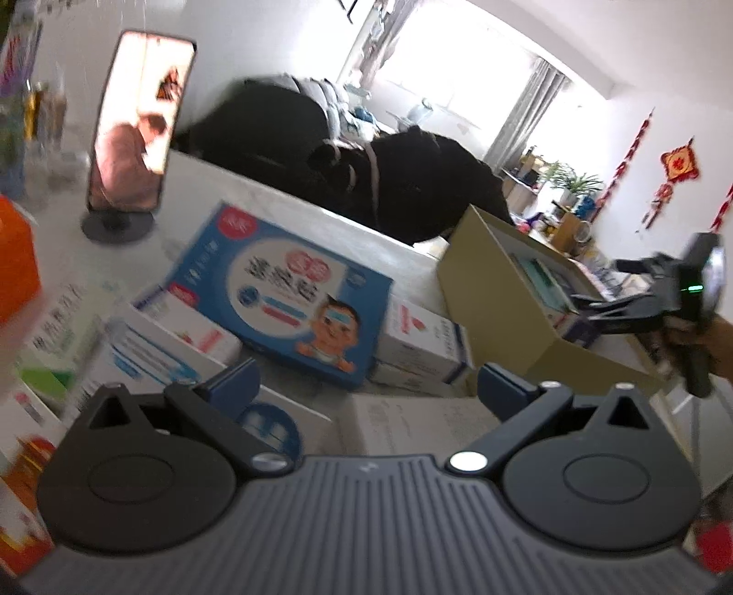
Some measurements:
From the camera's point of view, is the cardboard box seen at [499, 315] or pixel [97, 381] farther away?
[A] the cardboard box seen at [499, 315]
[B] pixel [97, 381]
[A]

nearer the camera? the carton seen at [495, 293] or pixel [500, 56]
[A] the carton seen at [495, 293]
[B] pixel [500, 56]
[A]

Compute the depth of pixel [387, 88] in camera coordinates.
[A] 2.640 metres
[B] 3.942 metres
[B]

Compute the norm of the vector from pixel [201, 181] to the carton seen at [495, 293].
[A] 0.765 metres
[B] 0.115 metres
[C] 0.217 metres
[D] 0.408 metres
[D]

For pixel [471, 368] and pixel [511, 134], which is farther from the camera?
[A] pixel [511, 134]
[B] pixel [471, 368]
[A]

